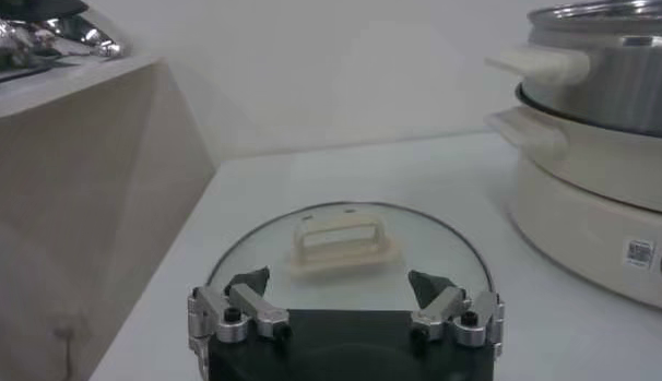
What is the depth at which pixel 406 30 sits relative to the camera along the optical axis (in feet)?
1.947

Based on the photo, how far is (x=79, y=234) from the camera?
2.583 feet

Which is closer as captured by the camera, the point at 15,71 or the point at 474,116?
the point at 15,71

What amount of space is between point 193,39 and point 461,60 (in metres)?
0.459

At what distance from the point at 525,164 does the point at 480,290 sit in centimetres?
14.2

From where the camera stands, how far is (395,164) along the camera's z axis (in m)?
0.589

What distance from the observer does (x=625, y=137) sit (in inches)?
10.08

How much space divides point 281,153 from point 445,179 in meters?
0.314

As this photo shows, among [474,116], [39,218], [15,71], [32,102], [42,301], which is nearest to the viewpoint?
[32,102]

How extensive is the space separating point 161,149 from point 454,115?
0.563m

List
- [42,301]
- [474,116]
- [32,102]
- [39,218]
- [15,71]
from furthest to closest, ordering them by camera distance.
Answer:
[42,301]
[39,218]
[474,116]
[15,71]
[32,102]

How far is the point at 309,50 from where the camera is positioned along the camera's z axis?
2.007 feet

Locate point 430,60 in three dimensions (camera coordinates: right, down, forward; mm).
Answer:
(171, -223, 614)

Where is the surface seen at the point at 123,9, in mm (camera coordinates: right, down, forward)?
(-344, -301, 586)

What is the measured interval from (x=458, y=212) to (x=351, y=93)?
30.3 centimetres

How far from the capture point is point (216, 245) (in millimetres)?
452

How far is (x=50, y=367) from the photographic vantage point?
99.5 centimetres

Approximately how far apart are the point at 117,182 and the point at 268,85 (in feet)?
1.244

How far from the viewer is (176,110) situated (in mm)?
662

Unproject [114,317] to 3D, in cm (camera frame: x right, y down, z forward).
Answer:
(-55.2, 32.2, 90.3)

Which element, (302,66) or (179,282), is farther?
(302,66)

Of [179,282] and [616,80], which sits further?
[179,282]

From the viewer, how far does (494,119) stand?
0.367 metres
